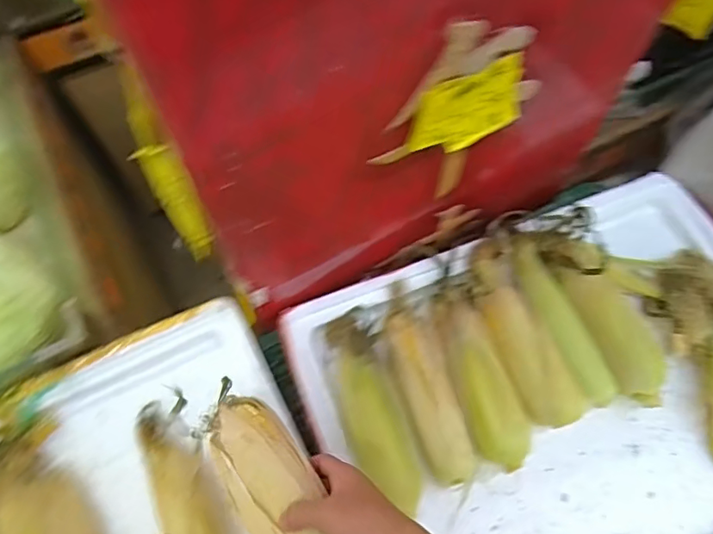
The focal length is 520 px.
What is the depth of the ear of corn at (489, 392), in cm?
62.1
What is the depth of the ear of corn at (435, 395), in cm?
61.3
